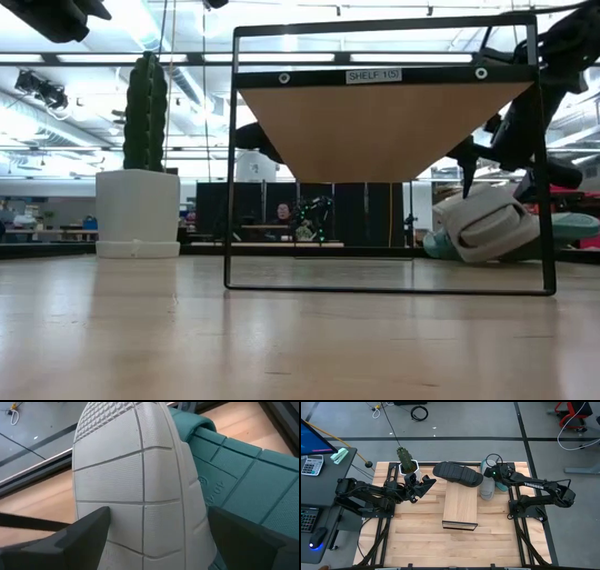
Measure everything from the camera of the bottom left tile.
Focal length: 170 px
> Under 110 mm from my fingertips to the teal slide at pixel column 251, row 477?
yes
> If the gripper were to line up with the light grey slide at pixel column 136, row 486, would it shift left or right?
left
